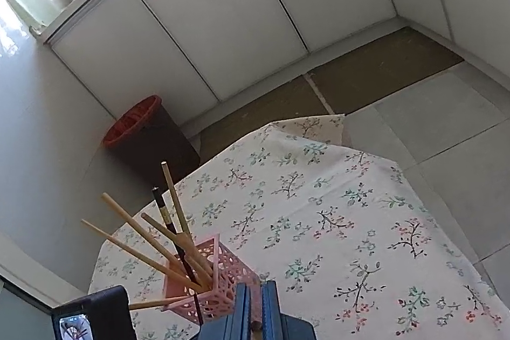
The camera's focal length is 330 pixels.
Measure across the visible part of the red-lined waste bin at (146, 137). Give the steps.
Physical size: about 23.2 cm
Edge pixels: (125, 164), (179, 127)
Apparent size = sqrt((179 - 125)^2 + (164 - 127)^2) = 65 px
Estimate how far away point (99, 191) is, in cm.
101.9
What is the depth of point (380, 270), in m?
0.349
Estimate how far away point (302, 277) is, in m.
0.399
